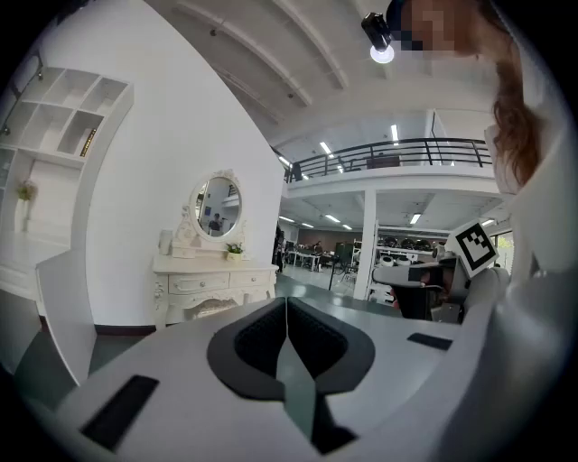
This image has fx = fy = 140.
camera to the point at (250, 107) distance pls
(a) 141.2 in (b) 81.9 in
(a)
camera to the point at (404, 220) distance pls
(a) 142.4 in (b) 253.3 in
(a)
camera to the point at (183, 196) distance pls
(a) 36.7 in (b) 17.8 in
(a)
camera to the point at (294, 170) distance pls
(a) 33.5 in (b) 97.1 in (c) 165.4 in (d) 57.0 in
(c)
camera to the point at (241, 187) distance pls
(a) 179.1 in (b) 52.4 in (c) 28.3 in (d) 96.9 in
(b)
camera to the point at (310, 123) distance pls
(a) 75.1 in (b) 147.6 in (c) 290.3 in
(b)
